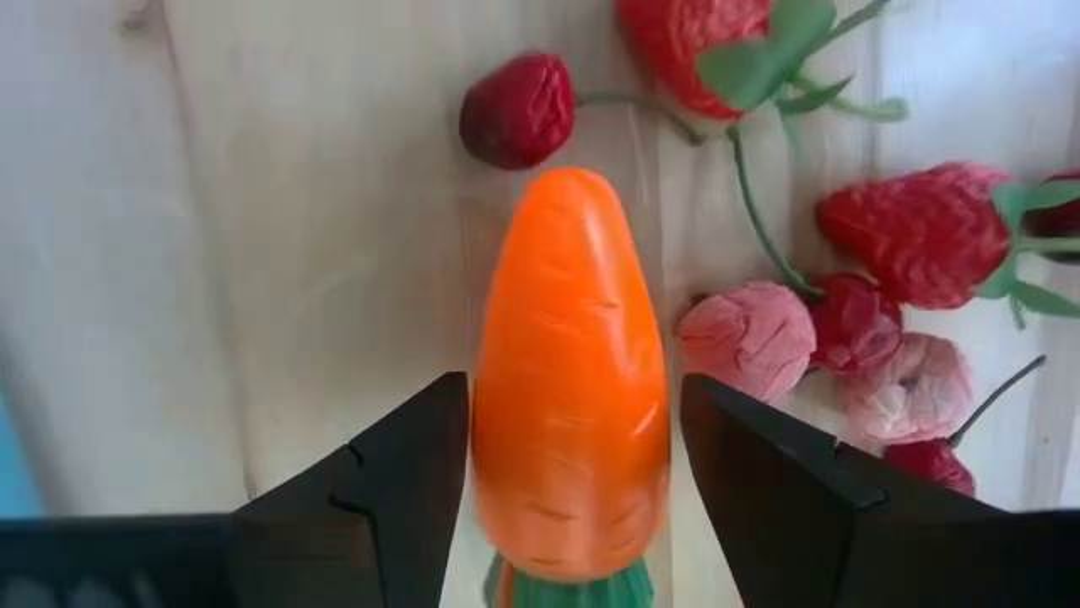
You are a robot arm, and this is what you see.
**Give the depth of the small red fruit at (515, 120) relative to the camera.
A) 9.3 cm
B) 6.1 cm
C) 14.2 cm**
A) 9.3 cm

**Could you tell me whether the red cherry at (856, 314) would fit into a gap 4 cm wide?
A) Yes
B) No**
A) Yes

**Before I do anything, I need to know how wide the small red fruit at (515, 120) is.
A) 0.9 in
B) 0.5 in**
A) 0.9 in

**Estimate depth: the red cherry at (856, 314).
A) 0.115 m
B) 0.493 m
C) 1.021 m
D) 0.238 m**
A) 0.115 m

